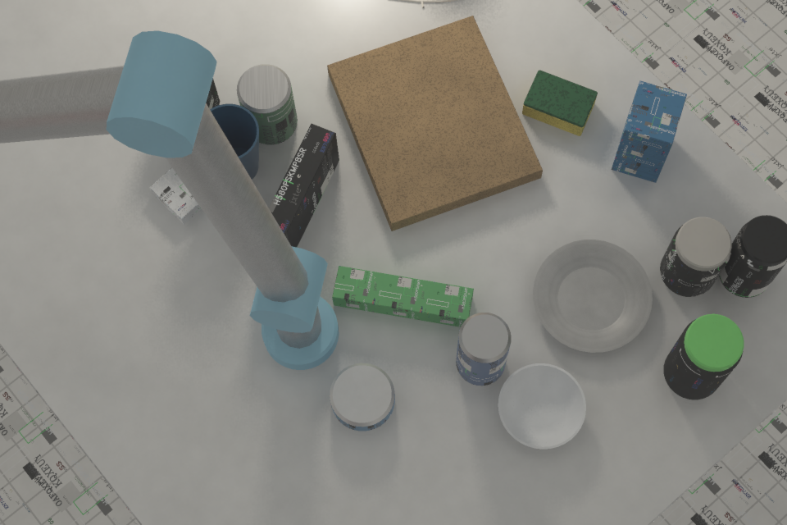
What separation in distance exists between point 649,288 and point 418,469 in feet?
1.295

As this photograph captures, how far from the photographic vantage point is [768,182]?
8.773ft

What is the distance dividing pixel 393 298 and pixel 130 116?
2.361 feet

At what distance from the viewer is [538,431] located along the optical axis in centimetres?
177.1

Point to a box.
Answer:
(648,131)

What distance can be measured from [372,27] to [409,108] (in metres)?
0.158

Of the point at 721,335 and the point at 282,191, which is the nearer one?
the point at 721,335

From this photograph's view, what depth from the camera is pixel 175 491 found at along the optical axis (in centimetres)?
175.6

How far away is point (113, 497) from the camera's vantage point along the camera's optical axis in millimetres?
2484

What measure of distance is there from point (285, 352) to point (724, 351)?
0.560 m

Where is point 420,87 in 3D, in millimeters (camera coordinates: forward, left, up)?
(1914, -38, 247)

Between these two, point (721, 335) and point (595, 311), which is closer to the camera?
point (721, 335)

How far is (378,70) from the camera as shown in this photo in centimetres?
192.4

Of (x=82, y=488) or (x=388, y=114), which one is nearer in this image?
(x=388, y=114)

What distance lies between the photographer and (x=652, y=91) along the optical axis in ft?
5.884

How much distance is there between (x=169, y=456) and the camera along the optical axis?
5.812 feet

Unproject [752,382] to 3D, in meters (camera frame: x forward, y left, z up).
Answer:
(1.793, -0.476, -0.159)

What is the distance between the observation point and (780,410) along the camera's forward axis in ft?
8.267
